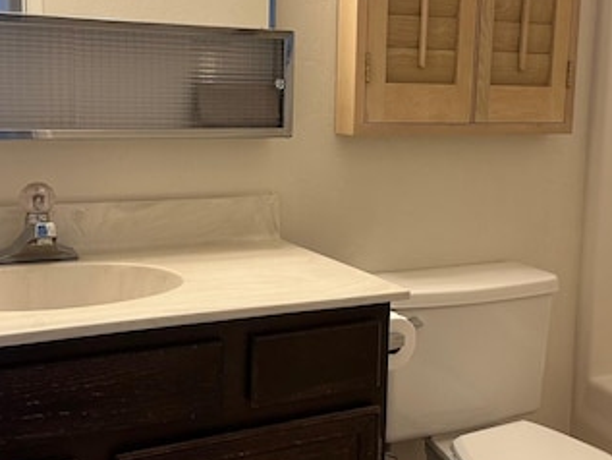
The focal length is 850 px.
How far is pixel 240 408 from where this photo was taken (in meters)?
1.48

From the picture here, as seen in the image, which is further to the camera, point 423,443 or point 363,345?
point 423,443

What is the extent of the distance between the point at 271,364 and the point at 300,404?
11 cm

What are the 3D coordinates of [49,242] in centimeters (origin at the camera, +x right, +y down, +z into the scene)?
(-50, 2, 166)

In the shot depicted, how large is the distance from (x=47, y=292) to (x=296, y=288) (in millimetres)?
491

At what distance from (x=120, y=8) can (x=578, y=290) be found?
1.54 metres

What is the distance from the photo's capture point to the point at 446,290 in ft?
6.40

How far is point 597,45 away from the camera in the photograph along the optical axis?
7.69ft

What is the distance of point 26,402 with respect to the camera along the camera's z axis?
1.29 m

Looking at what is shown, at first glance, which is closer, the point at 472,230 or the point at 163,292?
the point at 163,292

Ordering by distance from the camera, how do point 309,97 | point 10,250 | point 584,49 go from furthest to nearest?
point 584,49
point 309,97
point 10,250

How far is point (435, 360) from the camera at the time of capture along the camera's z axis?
6.44 ft

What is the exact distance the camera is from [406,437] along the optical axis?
198 centimetres

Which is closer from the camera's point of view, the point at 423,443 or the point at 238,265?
the point at 238,265

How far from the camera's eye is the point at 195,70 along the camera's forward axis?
182 centimetres

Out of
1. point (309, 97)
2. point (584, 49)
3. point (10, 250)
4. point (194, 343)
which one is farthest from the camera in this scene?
point (584, 49)

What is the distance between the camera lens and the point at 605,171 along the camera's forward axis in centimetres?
240

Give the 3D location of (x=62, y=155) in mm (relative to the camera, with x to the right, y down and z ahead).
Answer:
(-496, -153, 1740)

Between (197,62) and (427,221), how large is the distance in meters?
0.74

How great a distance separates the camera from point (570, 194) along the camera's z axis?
2.42m

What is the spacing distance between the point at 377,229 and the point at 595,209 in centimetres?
72

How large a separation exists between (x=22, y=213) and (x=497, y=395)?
1162mm

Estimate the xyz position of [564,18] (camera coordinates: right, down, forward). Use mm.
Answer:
(664, -542, 2144)
